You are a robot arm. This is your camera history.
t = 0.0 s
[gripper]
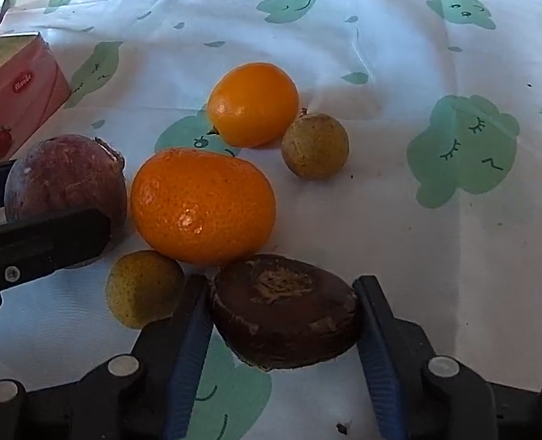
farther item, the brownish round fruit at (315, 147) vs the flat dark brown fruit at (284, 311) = brownish round fruit
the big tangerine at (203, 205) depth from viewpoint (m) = 0.118
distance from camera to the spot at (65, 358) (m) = 0.132
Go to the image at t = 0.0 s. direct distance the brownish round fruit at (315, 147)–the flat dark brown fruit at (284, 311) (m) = 0.071
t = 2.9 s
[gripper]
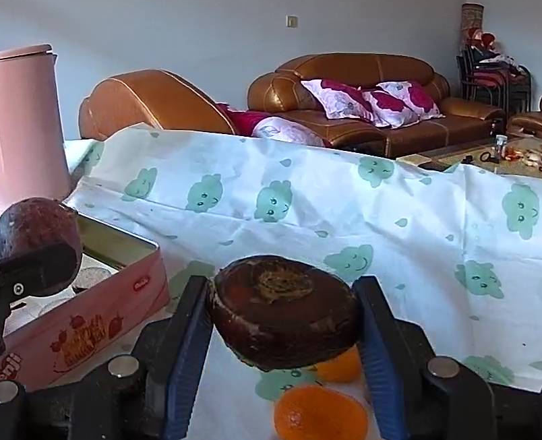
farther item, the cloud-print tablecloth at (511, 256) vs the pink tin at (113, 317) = cloud-print tablecloth
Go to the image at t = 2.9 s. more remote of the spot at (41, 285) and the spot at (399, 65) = spot at (399, 65)
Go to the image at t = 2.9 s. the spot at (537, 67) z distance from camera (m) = 3.513
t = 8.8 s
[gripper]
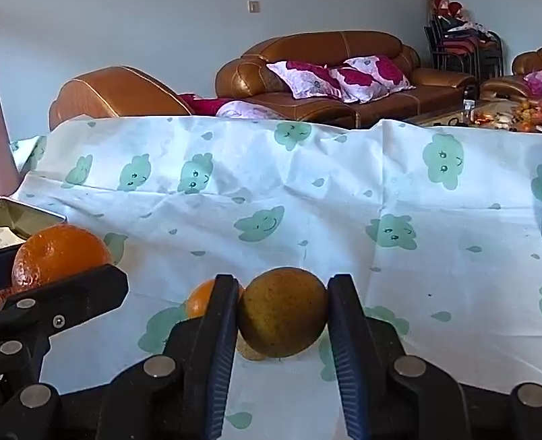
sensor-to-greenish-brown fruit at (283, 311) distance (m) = 0.112
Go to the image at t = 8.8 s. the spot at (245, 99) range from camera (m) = 2.587
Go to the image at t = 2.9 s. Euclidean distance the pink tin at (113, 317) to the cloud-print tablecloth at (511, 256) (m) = 0.376
